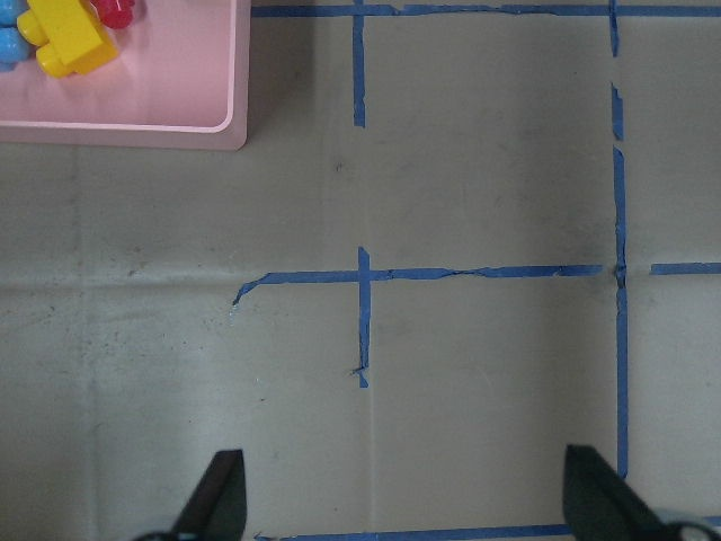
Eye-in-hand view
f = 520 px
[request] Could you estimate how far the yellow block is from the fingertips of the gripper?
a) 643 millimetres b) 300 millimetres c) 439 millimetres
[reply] c
